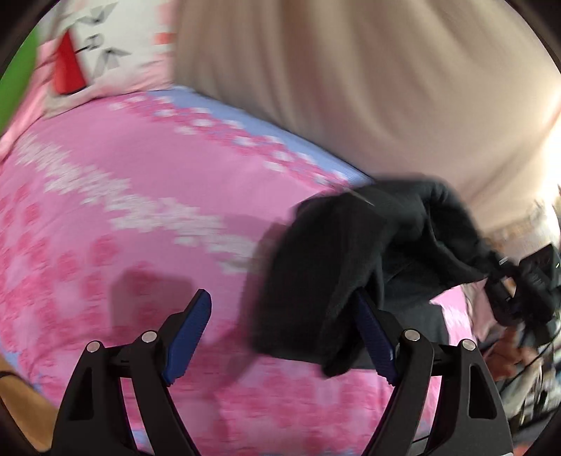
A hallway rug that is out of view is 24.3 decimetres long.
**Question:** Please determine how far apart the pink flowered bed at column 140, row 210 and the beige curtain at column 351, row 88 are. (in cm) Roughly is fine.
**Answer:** 46 cm

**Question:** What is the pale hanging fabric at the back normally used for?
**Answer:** A curtain is normally used to cover a window or opening for shade and privacy.

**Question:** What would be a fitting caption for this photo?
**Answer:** Gripper fingers reach toward dark fabric on a pink floral bedspread.

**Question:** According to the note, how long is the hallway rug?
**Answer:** The hallway rug is 24.3 decimetres long.

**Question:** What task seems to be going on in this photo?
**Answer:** A dark piece of cloth is being handled, perhaps to fold it.

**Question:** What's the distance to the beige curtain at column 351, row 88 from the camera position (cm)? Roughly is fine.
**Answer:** 37 cm

